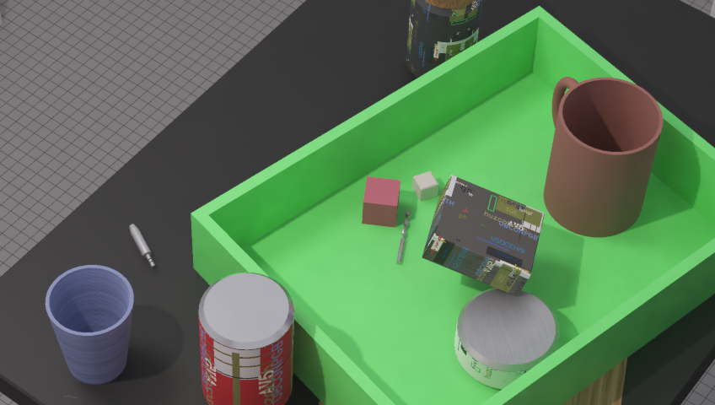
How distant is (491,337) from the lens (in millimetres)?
1489

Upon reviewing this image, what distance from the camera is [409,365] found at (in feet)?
4.953

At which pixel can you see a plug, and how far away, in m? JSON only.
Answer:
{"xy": [141, 244], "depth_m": 1.573}

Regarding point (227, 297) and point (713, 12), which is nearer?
point (227, 297)

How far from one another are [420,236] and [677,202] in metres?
0.237

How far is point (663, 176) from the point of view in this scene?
1643 millimetres

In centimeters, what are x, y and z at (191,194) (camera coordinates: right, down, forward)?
(-14.8, -0.7, 162.1)

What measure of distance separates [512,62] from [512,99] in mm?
35

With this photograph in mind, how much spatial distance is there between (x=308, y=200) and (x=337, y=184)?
34mm

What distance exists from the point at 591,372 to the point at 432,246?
16.6 cm

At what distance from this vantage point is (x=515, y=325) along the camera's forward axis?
1.497 meters

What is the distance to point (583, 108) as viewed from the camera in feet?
5.234

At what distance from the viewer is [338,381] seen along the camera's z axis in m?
1.438

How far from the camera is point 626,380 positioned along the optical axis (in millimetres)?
1513

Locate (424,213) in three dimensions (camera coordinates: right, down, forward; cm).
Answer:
(5.9, 0.9, 161.4)

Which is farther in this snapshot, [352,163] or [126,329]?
[352,163]

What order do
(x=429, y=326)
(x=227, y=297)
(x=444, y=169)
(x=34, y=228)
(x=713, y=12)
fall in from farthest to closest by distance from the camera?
(x=713, y=12) → (x=34, y=228) → (x=444, y=169) → (x=429, y=326) → (x=227, y=297)

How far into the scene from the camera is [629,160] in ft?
5.009
